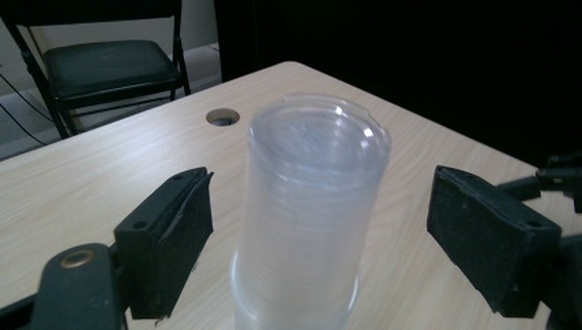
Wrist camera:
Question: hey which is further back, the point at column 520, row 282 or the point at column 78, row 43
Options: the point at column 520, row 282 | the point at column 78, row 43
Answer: the point at column 78, row 43

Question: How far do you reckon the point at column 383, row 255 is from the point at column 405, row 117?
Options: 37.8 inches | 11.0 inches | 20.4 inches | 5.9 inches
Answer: 11.0 inches

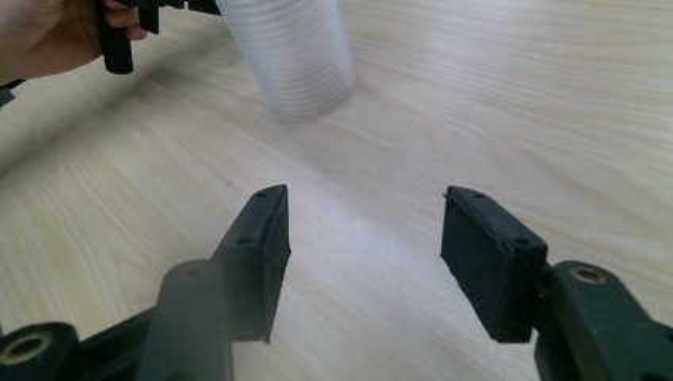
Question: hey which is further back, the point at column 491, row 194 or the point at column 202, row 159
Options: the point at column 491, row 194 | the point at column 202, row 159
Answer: the point at column 202, row 159

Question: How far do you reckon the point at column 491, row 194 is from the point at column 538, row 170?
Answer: 1.1 inches

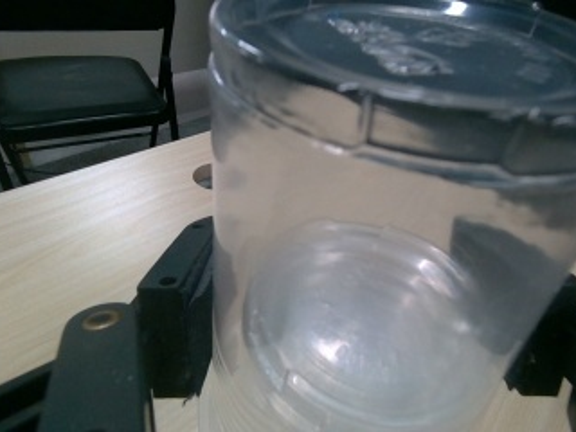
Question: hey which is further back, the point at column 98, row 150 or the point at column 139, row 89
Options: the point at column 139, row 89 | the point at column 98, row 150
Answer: the point at column 98, row 150

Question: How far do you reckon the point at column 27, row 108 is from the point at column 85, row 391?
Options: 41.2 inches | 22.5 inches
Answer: 41.2 inches

